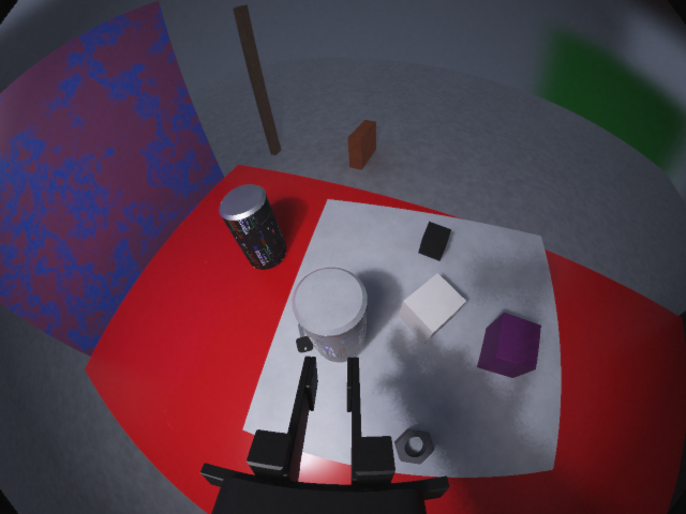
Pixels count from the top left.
**What depth does the camera see the cube at 510,346 at? A rough figure will do.**
9 inches

**What depth does the camera see the nut at 421,453 at? A rough figure will do.**
8 inches

**What depth does the camera see the key at 303,342 at? A rough figure will do.**
12 inches

